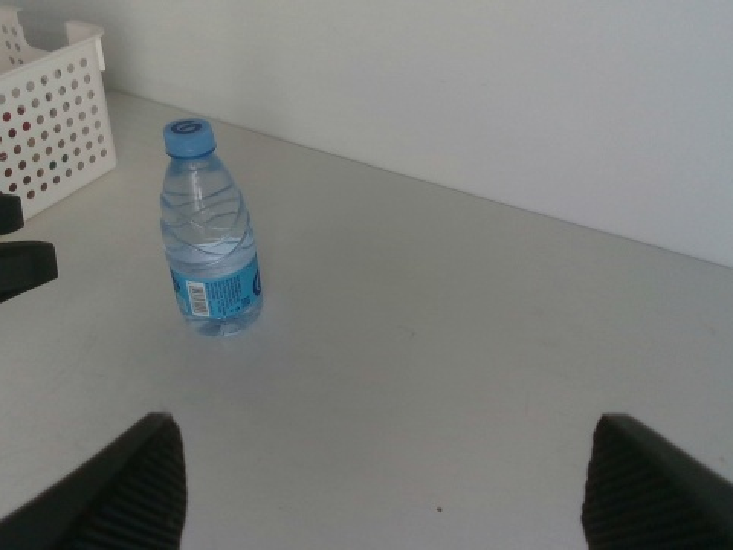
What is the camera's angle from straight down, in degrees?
53

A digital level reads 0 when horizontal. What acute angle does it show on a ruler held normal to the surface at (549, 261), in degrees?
90

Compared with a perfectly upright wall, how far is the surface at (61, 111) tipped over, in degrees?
7

